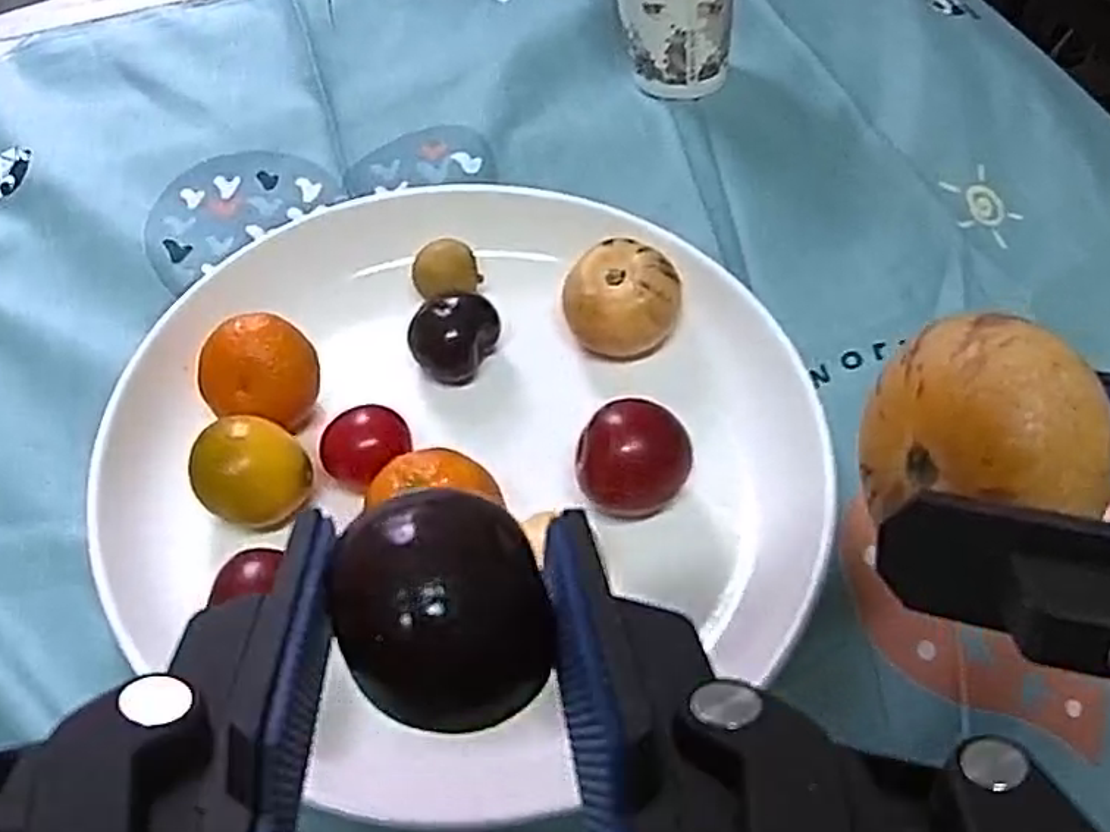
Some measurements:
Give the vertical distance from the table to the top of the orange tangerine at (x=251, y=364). 1.5 in
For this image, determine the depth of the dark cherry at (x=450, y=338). 13.1 in
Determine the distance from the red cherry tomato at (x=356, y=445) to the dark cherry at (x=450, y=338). 2.3 in
